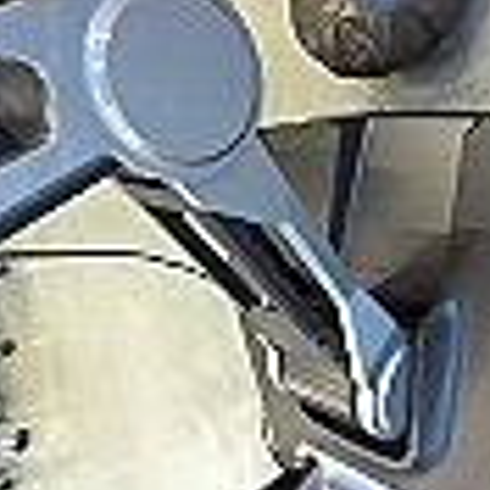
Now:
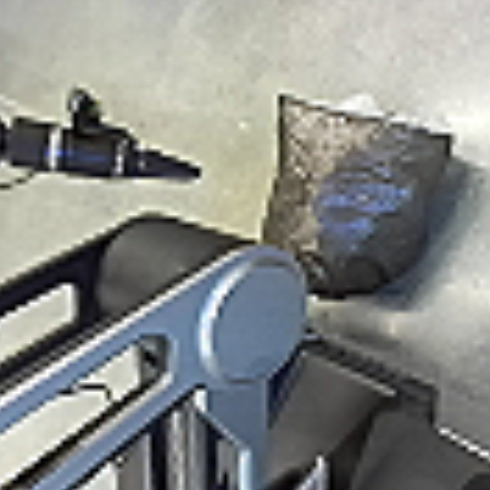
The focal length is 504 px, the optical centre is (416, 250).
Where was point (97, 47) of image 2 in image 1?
out of view
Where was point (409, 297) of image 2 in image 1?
[464, 58]
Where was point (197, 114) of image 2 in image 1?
out of view
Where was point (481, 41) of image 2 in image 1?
out of view
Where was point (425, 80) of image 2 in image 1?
out of view
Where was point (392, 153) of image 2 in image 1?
out of view
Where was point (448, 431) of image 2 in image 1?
out of view
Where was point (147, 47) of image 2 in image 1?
out of view
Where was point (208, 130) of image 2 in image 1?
out of view
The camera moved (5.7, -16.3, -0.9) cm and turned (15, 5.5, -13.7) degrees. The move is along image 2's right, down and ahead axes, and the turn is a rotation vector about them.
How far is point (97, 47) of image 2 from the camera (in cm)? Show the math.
In image 1: out of view, so can't triangulate
Depth ≈ 181.9 cm
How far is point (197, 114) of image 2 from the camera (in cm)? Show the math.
In image 1: out of view, so can't triangulate
Depth ≈ 138.9 cm
